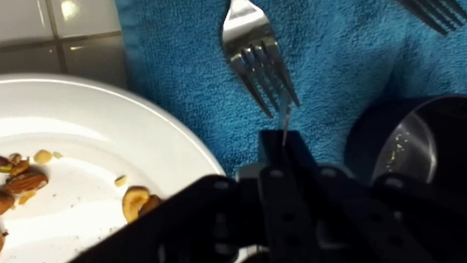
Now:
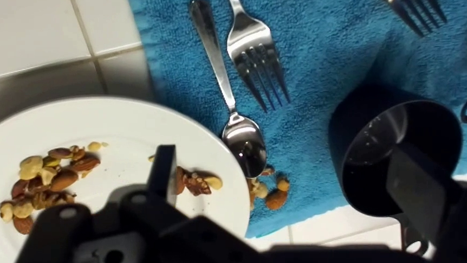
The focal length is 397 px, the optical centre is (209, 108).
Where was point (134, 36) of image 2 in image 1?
[112, 19]
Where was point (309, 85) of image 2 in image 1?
[318, 99]
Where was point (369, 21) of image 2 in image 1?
[382, 20]
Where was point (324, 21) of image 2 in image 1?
[332, 17]
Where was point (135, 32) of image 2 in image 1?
[113, 13]
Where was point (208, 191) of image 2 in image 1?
hidden
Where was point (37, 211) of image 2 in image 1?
out of view
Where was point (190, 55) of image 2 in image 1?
[178, 44]
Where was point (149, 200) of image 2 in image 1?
on the gripper
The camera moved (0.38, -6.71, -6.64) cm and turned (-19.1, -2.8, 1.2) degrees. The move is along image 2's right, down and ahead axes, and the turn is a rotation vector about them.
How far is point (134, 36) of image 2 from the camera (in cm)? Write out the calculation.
Match in image 1: (112, 19)
Lens distortion: small
With the camera's turn undone = (112, 19) rotated by (19.1, 2.8, -1.2) degrees = (116, -133)
Shift in y = -133 - 36 = -169 px
Pixels from centre = -133 - 108 = -241 px
Depth = (focal length * move down - pixels from centre * move ahead) / shift = (397 * (-6.71) - (-241) * (-6.64)) / (-169) = (-2663.87 - 1600.24) / (-169) = -4264.11 / (-169) = 25.2 cm
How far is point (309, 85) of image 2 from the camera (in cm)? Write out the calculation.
Match in image 1: (318, 99)
Lens distortion: small
With the camera's turn undone = (318, 99) rotated by (19.1, 2.8, -1.2) degrees = (346, -44)
Shift in y = -44 - 85 = -129 px
Pixels from centre = -44 - 108 = -152 px
Depth = (focal length * move down - pixels from centre * move ahead) / shift = (397 * (-6.71) - (-152) * (-6.64)) / (-129) = (-2663.87 - 1009.28) / (-129) = -3673.15 / (-129) = 28.5 cm
